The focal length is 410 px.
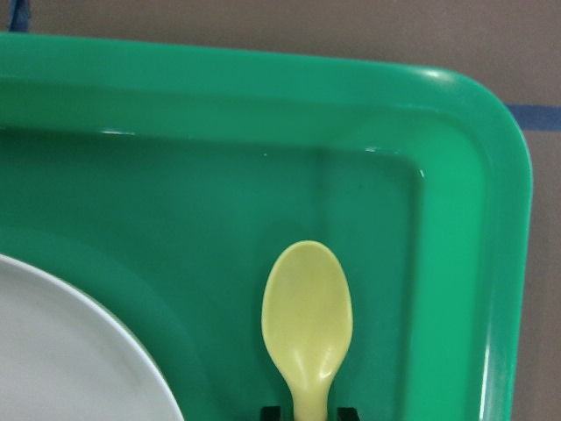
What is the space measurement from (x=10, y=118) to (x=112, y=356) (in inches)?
3.71

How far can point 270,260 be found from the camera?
15.9 cm

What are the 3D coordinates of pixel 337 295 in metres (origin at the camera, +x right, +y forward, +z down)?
(0.021, 0.149, 0.030)

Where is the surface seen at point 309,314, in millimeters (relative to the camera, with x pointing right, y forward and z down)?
(11, 148, 37)

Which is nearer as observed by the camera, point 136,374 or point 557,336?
point 136,374

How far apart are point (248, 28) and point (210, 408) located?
0.486 feet

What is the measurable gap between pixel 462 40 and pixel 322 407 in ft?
0.488

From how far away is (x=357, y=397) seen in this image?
163 mm

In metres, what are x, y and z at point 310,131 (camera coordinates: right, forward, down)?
(0.011, 0.149, -0.030)

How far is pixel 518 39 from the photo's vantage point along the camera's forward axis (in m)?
0.160

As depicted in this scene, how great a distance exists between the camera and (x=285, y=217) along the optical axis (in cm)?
15.9

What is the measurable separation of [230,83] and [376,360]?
0.119m

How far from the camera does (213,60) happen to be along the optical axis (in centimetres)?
12.1

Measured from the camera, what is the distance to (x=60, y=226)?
0.506ft

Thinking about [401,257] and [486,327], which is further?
[401,257]

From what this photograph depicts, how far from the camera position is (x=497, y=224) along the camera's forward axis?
5.28 inches

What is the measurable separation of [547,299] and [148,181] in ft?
0.552

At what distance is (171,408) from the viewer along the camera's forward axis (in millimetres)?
136

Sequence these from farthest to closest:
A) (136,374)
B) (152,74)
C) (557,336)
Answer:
(557,336) > (136,374) > (152,74)

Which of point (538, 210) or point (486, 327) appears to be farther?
point (538, 210)

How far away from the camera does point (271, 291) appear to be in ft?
0.493

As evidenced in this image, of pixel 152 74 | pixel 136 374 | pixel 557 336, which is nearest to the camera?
pixel 152 74

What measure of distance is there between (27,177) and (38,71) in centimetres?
4.9
